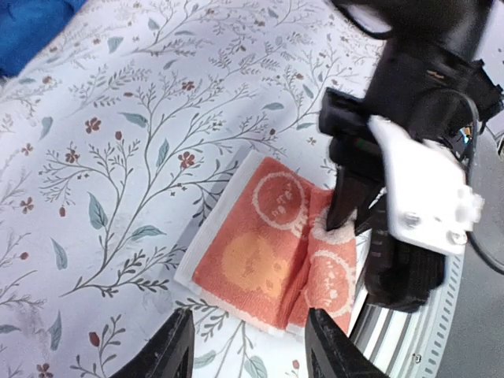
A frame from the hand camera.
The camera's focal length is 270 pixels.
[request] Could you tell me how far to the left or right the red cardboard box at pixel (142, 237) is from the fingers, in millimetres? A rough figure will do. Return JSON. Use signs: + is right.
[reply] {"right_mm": null}
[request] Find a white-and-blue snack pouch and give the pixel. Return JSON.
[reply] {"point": null}
